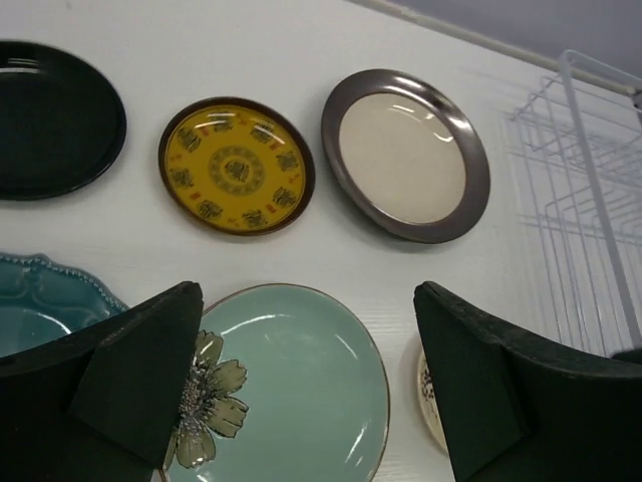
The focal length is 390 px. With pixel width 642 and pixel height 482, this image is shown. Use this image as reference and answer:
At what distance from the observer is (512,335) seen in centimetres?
9.2

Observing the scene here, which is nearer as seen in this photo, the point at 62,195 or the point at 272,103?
the point at 62,195

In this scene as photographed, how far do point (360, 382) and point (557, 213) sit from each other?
39.5cm

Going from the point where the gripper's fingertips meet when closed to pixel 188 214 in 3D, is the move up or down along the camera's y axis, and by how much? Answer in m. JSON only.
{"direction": "up", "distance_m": 0.045}

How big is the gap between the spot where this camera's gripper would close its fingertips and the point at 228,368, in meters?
0.203

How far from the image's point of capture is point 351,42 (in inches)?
20.12

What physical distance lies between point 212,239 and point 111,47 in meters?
0.219

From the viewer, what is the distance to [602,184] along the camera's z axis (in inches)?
24.30

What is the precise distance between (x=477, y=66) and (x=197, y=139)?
0.456 metres

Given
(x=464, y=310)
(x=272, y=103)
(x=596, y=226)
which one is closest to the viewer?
(x=464, y=310)

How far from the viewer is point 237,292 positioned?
0.336 m

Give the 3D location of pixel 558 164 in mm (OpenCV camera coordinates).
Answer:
(357, -126, 593)

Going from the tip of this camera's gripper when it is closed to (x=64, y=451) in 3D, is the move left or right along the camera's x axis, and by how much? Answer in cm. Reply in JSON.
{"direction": "left", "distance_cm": 4.3}

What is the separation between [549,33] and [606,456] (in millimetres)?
786

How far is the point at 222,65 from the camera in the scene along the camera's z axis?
1.390 feet

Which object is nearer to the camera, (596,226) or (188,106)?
(188,106)

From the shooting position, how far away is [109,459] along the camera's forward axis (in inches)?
3.44

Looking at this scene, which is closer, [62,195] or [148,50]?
[62,195]

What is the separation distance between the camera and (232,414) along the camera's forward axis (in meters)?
0.310

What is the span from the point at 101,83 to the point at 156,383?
1.119 feet

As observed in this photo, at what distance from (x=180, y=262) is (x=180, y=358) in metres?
0.227

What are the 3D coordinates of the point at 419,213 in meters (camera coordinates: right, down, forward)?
(0.109, -0.038, 0.445)

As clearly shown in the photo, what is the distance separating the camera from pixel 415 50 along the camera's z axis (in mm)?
555

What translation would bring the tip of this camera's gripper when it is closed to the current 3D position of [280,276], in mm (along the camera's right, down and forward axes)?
(-35, 12, 222)

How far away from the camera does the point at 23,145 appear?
1.038 ft

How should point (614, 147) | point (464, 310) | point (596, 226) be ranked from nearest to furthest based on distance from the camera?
point (464, 310), point (596, 226), point (614, 147)

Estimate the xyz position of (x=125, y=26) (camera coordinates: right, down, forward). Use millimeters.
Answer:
(-202, -224, 396)
